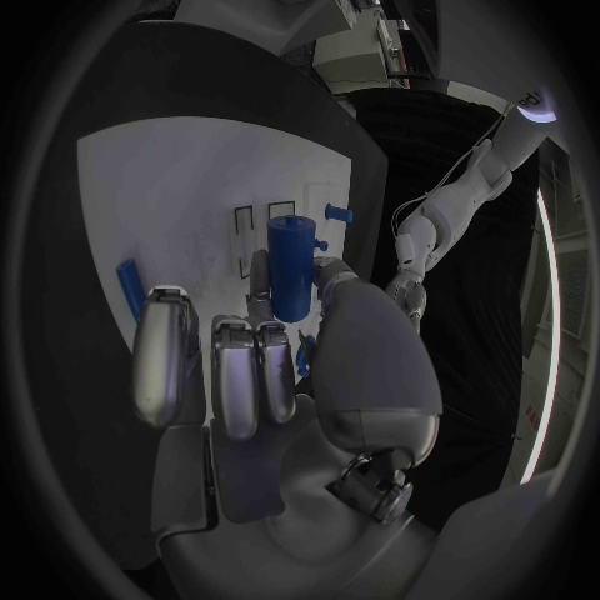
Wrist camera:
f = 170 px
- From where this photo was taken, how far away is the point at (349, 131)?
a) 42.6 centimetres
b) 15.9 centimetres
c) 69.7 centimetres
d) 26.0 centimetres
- d
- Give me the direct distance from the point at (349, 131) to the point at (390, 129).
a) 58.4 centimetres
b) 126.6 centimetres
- b
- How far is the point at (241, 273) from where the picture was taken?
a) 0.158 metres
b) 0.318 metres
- a
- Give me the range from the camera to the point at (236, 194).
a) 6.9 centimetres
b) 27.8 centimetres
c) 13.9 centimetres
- c
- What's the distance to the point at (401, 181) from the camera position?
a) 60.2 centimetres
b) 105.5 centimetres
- b
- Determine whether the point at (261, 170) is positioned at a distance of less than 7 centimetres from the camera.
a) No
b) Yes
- a
